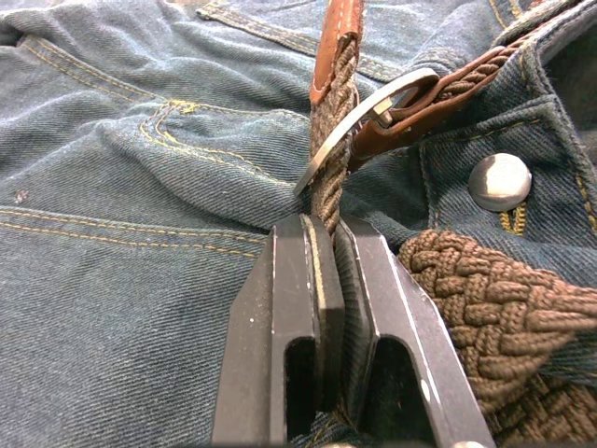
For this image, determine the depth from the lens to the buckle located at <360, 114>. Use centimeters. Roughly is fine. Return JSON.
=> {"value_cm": 9}
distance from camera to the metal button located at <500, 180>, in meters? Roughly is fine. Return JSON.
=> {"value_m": 0.10}
